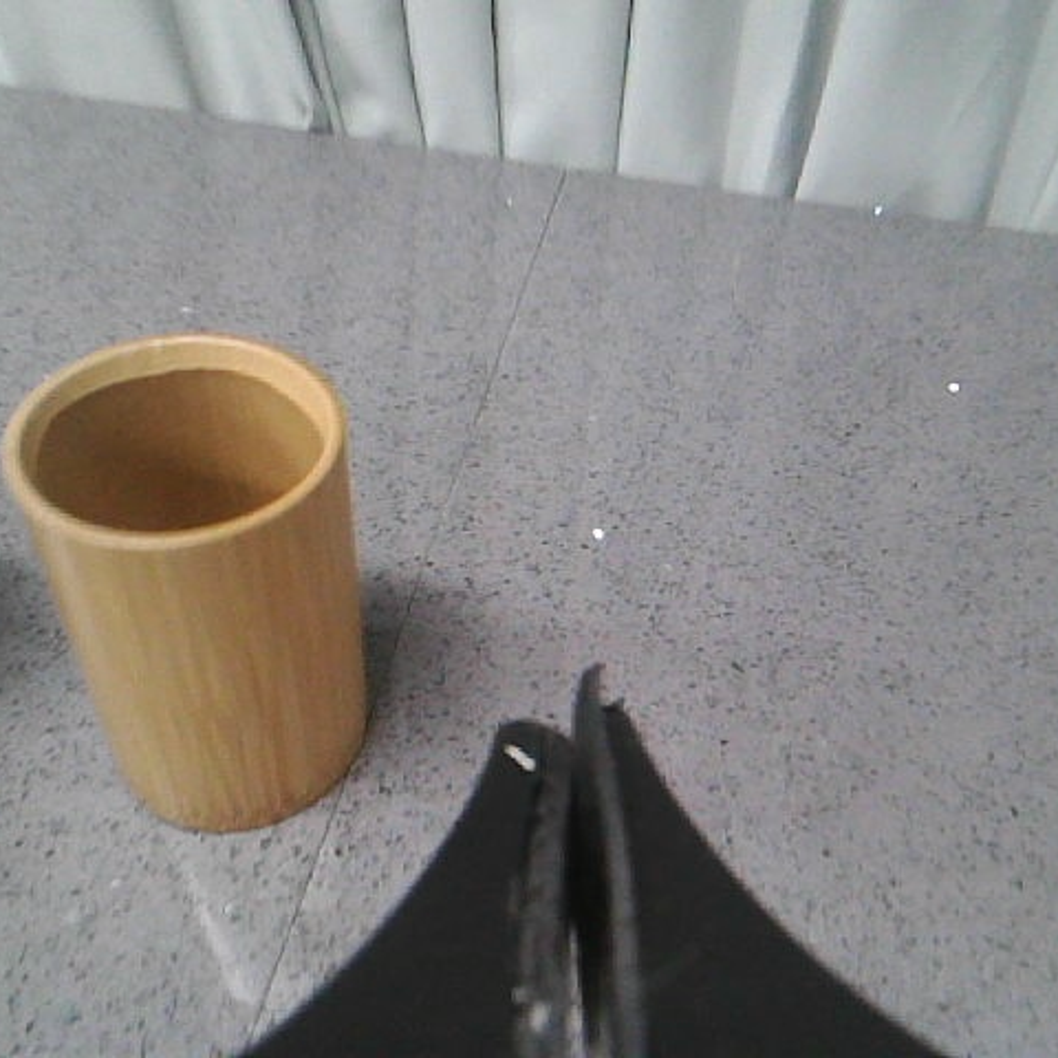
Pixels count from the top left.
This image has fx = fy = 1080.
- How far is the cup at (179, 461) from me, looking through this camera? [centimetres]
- 31.4 centimetres.
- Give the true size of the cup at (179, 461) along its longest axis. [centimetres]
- 14.9 centimetres.
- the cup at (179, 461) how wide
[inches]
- 3.1 inches.
